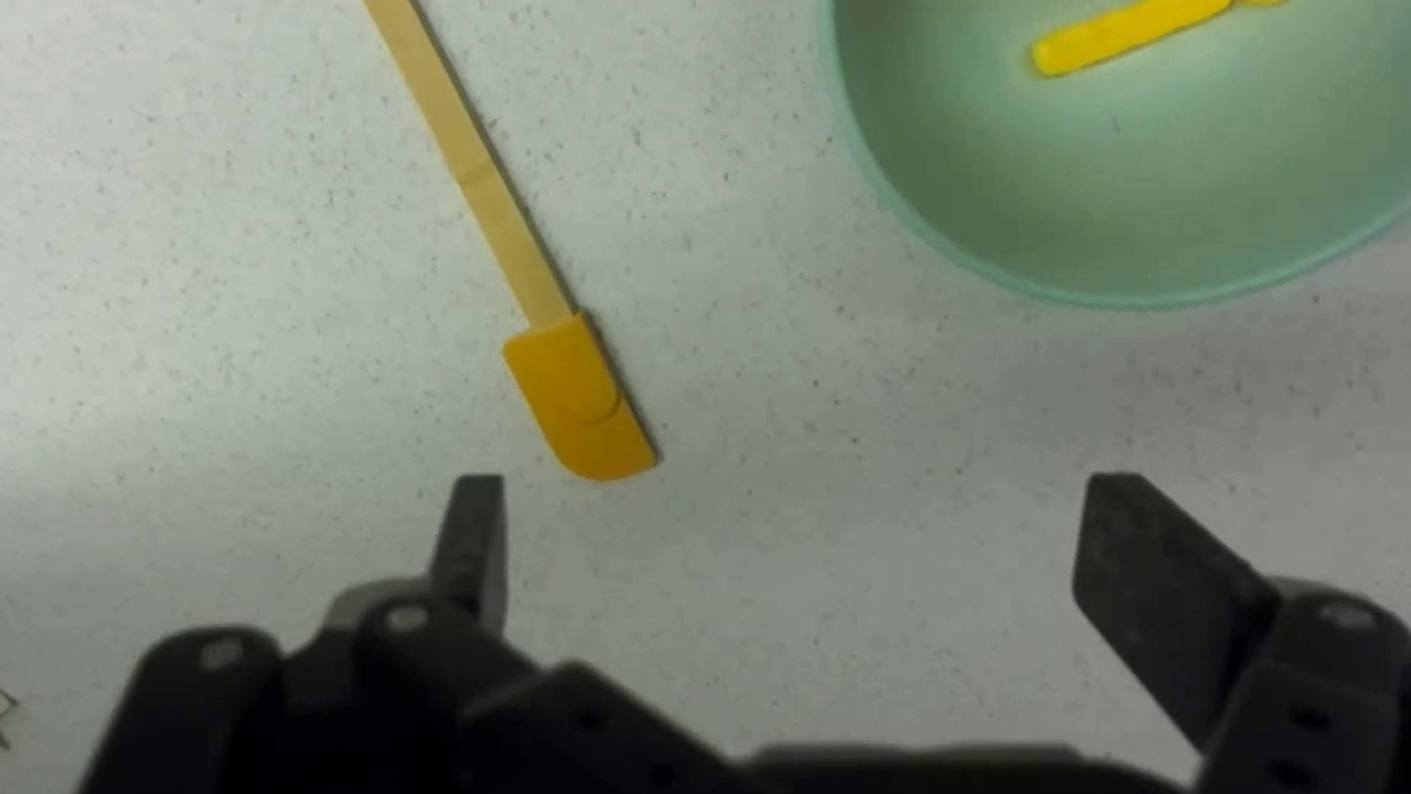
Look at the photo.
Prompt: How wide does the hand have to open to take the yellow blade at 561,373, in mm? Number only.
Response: 34

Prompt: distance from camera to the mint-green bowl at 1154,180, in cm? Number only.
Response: 31.4

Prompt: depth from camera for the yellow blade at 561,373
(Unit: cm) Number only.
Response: 40.0

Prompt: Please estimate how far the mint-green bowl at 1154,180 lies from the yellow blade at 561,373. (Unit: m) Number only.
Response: 0.204

